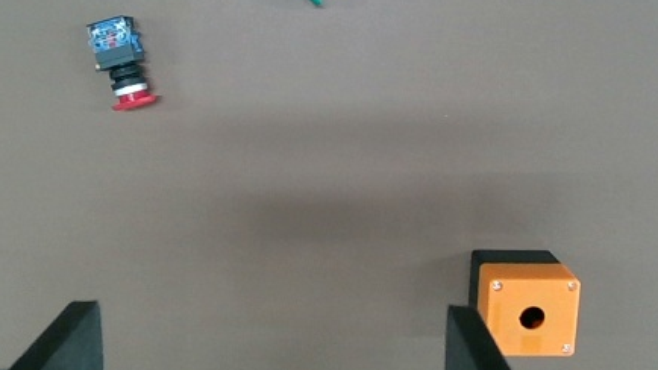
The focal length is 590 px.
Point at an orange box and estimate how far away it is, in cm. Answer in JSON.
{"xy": [523, 291], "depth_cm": 50.3}
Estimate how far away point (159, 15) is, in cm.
52.4
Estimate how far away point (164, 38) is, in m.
0.527
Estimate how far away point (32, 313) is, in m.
0.570
